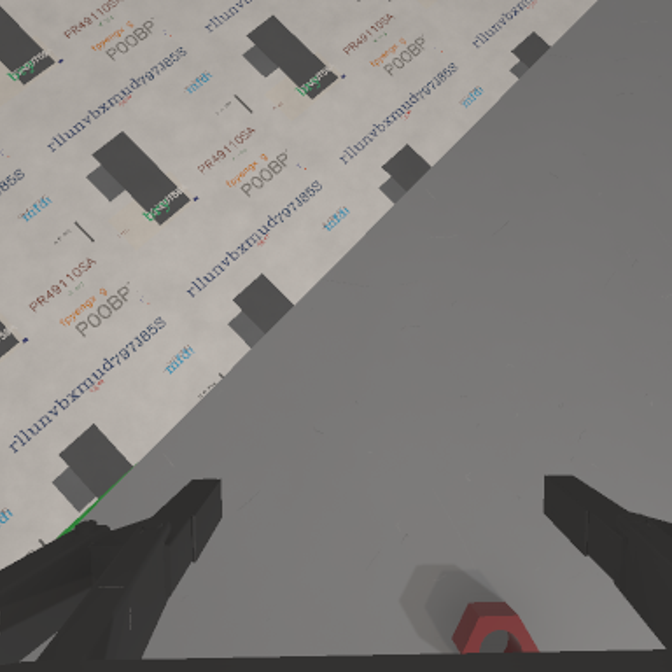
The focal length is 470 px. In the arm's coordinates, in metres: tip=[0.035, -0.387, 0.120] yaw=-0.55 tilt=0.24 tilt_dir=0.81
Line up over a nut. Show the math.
Nut: at (490, 620)
Spot straight below the gripper: (359, 464)
Offset right in the image ≈ 0.060 m
Offset up in the image ≈ -0.069 m
Image right, in the arm's axes = (cos(yaw), sin(yaw)) = (cos(-0.55), sin(-0.55)) = (0.853, -0.523)
Image up, in the arm's axes = (-sin(yaw), cos(yaw)) = (0.523, 0.853)
Move = offset right × image right + offset up × image up = 0.060 × (0.853, -0.523) + (-0.069) × (0.523, 0.853) = (0.015, -0.090) m
Goal = tip + move = (0.035, -0.387) + (0.015, -0.090) = (0.050, -0.477) m
Length of the move = √(0.015² + (-0.090)²) = 0.091 m
Already lined up (within 0.02 m)? 0.091 ≥ 0.02, so no
